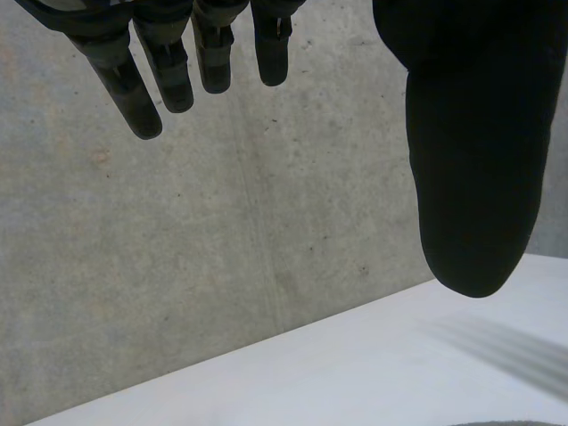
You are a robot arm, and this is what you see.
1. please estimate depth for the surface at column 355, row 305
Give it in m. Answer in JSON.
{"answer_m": 0.771}
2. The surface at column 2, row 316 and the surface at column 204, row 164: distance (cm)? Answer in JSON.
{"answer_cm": 41.4}
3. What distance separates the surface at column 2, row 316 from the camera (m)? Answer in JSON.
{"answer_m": 0.561}
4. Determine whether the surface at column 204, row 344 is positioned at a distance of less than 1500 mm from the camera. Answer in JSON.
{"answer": true}
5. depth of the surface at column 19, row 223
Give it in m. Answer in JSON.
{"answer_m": 0.565}
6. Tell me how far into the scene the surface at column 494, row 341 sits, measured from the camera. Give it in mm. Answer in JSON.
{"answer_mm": 526}
